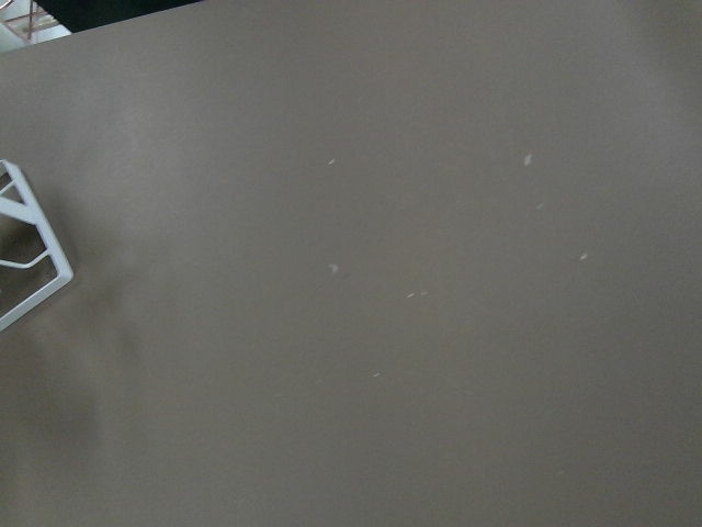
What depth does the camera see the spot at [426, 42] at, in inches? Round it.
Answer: Approximately 16 in.
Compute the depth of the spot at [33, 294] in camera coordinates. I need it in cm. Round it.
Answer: Approximately 42 cm.
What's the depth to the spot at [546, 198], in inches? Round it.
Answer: Approximately 14 in.
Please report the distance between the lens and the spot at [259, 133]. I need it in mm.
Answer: Approximately 422 mm.
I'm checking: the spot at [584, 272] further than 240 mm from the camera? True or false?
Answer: True.
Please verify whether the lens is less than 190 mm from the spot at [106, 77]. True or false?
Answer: False.
